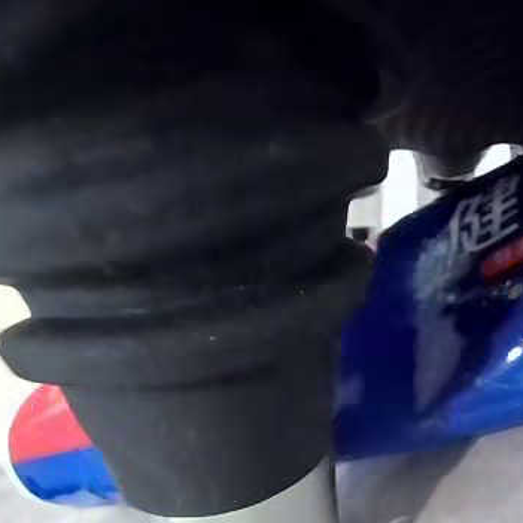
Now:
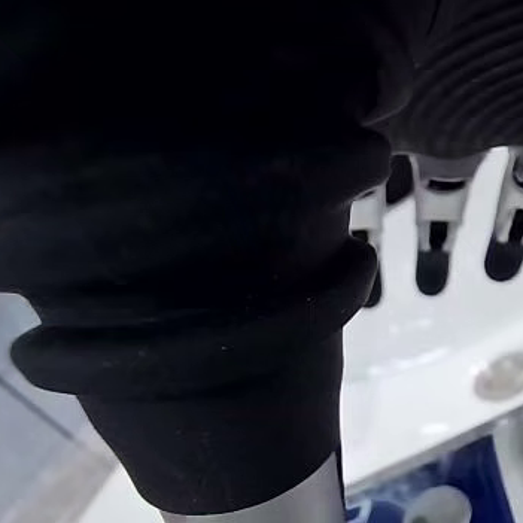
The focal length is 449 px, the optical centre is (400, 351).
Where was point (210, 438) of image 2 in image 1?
on the gripper
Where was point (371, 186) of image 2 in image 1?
on the gripper
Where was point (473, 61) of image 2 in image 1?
on the gripper
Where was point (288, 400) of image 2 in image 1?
on the gripper
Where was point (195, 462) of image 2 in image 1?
on the gripper
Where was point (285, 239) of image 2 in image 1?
on the gripper
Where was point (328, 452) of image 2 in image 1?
on the gripper
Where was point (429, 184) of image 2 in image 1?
on the gripper
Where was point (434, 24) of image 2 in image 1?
on the gripper
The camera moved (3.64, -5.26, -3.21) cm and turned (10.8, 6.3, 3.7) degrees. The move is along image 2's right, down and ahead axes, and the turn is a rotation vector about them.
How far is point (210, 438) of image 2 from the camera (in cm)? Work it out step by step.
In image 1: it moves with the camera, so can't triangulate
Depth by eye ≈ 6.3 cm
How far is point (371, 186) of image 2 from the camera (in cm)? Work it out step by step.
In image 1: it moves with the camera, so can't triangulate
Depth by eye ≈ 6.2 cm
